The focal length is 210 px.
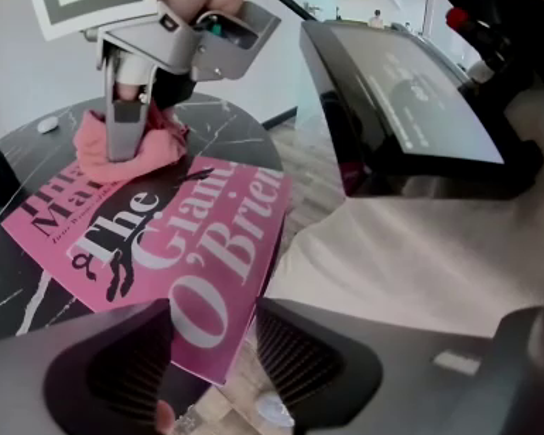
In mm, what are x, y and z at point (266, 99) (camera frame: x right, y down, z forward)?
(-10, -941, 1578)

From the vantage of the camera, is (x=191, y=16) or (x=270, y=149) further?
(x=270, y=149)

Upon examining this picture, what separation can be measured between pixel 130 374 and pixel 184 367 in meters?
0.03

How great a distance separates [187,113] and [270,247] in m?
0.34

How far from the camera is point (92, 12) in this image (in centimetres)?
5.0

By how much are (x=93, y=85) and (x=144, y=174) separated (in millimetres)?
815

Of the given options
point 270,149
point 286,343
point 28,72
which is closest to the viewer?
point 286,343

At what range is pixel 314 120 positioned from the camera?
193.0 centimetres

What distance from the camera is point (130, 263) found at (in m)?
0.11

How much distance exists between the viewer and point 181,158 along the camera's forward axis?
193mm

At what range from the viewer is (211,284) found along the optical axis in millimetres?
116

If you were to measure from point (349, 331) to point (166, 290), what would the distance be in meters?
0.09

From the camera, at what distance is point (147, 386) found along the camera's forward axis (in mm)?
69

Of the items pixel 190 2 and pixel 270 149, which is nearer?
pixel 190 2

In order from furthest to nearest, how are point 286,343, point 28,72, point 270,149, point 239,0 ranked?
point 28,72
point 270,149
point 239,0
point 286,343

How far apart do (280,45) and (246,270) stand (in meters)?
1.83

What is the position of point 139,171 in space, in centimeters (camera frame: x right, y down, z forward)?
(-12.0, -4.1, 16.6)

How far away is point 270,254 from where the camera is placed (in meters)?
0.14

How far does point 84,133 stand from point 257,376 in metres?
0.82

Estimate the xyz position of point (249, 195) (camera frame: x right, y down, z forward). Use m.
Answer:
(-0.017, -0.017, 0.168)

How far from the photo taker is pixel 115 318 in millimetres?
64

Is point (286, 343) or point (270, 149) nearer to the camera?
point (286, 343)

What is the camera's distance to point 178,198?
0.16 metres
